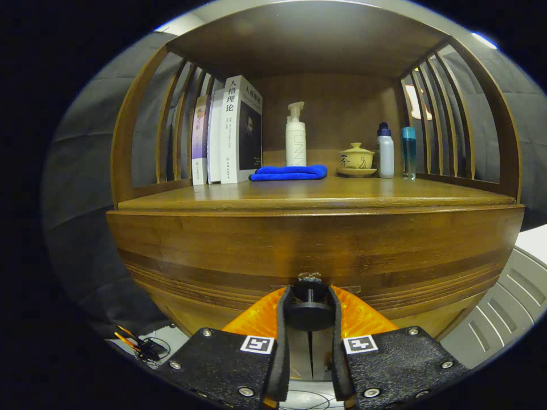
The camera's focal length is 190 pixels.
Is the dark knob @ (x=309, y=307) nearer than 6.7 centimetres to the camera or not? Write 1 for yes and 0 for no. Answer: 0
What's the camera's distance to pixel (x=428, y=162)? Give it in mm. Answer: around 298 millimetres
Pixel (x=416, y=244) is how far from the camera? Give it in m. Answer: around 0.118 metres
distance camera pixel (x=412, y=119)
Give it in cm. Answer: around 34.3 centimetres
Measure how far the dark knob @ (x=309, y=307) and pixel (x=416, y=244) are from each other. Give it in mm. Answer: around 105 millimetres
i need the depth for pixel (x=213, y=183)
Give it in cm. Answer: around 37.6 centimetres
